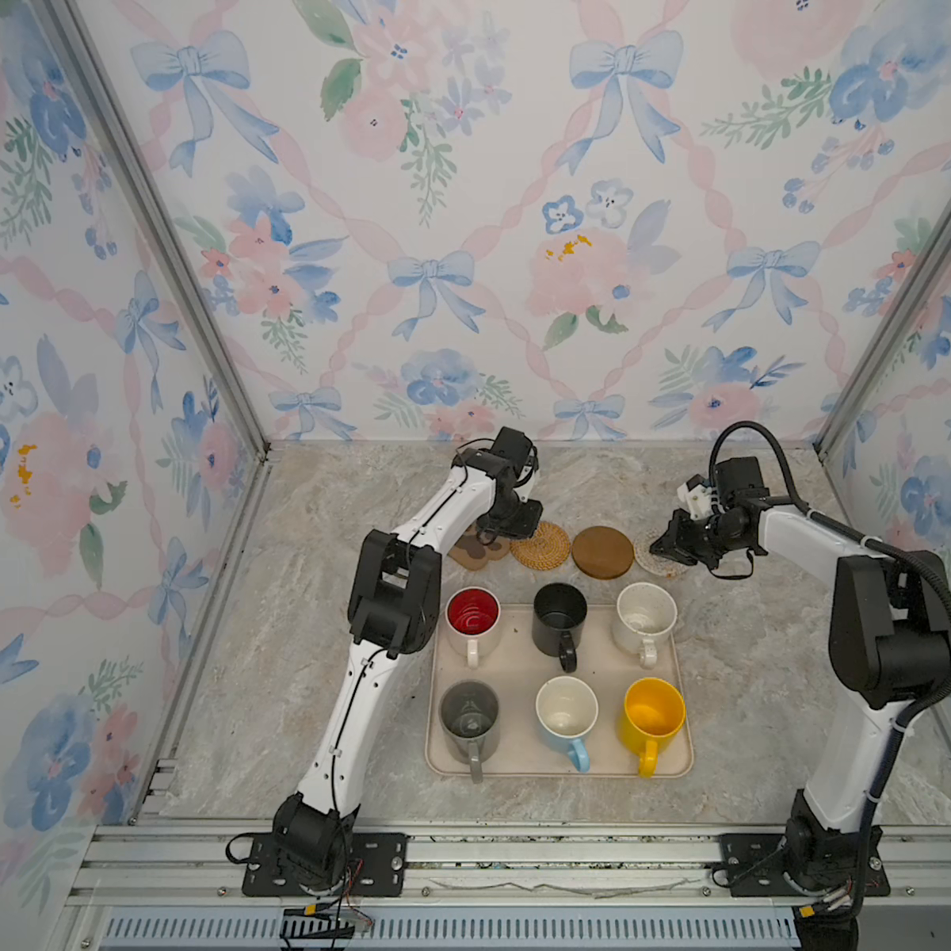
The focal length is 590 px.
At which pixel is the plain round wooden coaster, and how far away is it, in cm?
(601, 552), 105.9 cm
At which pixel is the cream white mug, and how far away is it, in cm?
(647, 616), 96.1 cm
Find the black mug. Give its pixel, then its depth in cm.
(559, 615), 96.3 cm
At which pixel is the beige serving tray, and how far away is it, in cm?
(515, 670), 92.4 cm
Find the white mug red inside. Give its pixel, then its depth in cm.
(472, 616), 95.3 cm
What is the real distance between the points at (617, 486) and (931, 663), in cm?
67.5
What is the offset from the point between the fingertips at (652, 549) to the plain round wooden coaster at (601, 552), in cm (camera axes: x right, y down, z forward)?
-7.8, 1.0, 5.8
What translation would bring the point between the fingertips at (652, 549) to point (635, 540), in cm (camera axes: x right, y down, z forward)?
-1.3, -1.2, 7.8
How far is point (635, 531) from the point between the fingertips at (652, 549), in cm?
9.9
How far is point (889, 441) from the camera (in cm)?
105.4
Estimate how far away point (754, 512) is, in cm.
75.2
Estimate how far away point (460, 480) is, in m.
0.786
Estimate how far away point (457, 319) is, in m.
1.048
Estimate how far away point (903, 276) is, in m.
0.979
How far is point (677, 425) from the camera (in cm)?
123.3
